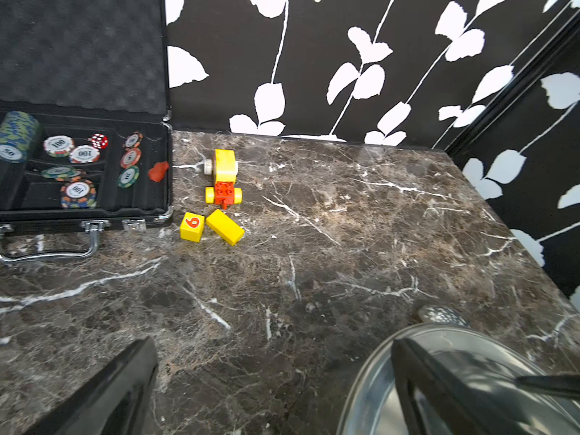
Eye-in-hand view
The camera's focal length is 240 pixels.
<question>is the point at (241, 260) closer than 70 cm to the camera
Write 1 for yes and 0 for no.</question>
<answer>1</answer>
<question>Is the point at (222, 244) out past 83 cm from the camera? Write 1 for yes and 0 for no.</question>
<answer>0</answer>
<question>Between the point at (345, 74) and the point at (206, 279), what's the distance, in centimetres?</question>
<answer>48.1</answer>
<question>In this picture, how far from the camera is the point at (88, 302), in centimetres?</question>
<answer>28.0</answer>
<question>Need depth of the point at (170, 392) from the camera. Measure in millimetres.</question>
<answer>262</answer>
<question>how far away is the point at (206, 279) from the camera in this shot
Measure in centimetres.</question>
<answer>34.1</answer>
